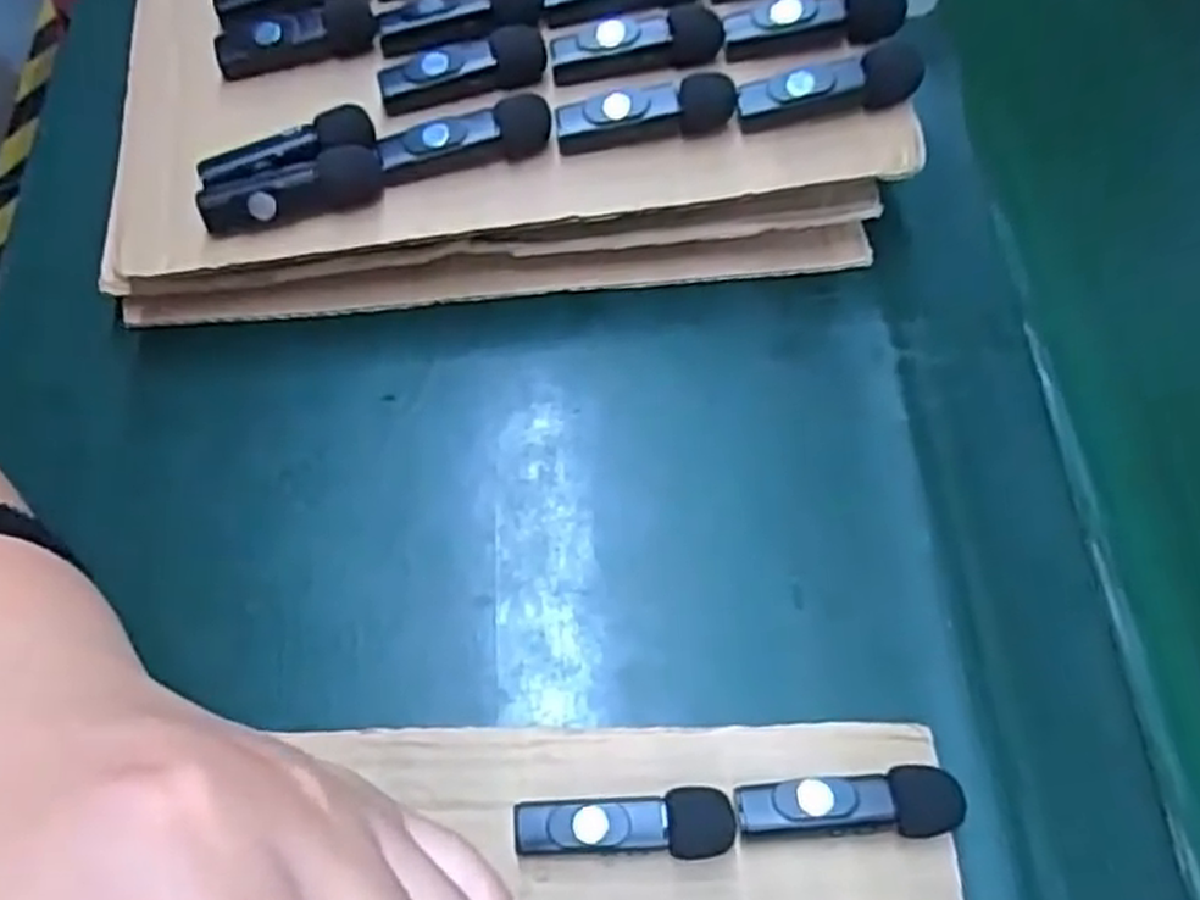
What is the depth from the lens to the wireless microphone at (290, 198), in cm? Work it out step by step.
Opposite edges: (204, 225), (381, 166)
Actual size across the line of sight ~ 6.7 cm
Size in the image = sqrt((381 - 204)**2 + (225 - 166)**2) = 187 px
Focal length ~ 970 px
Distance = focal length * actual size / size in the image = 970 * 6.7 / 187 = 34.8 cm
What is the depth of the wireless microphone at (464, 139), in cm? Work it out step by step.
Opposite edges: (379, 158), (551, 120)
Actual size across the line of sight ~ 6.4 cm
Size in the image = sqrt((551 - 379)**2 + (158 - 120)**2) = 176 px
Distance = focal length * actual size / size in the image = 970 * 6.4 / 176 = 35.3 cm
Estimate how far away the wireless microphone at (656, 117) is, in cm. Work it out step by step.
Opposite edges: (555, 128), (737, 98)
Actual size across the line of sight ~ 6.6 cm
Size in the image = sqrt((737 - 555)**2 + (128 - 98)**2) = 184 px
Distance = focal length * actual size / size in the image = 970 * 6.6 / 184 = 34.8 cm
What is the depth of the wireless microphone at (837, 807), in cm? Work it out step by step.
Opposite edges: (735, 801), (965, 801)
Actual size across the line of sight ~ 6.8 cm
Size in the image = 965 - 735 = 230 px
Distance = focal length * actual size / size in the image = 970 * 6.8 / 230 = 28.7 cm
